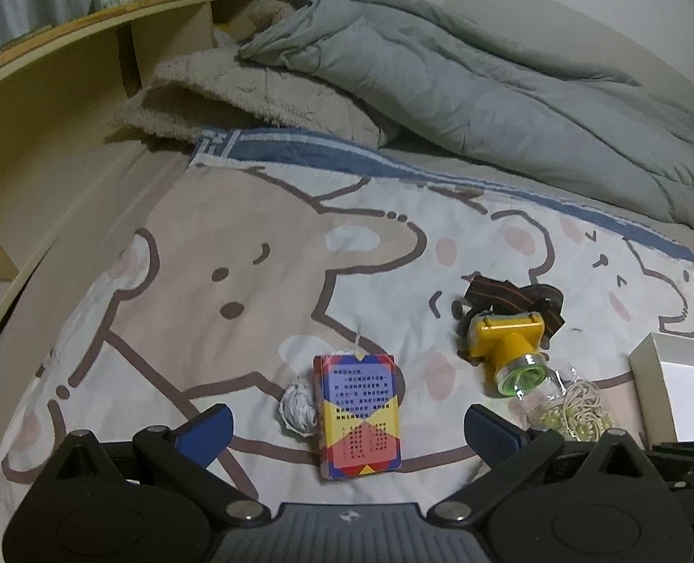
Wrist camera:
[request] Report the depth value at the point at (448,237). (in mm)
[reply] It's roughly 430 mm from the lens.
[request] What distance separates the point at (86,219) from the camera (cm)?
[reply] I'd estimate 41 cm.
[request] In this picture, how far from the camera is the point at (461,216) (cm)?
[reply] About 45 cm from the camera.
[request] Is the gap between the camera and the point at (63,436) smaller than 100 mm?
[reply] No.
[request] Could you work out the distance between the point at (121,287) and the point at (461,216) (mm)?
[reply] Around 416 mm, point to point.
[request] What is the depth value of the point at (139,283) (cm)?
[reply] The camera is 33 cm from the point at (139,283).
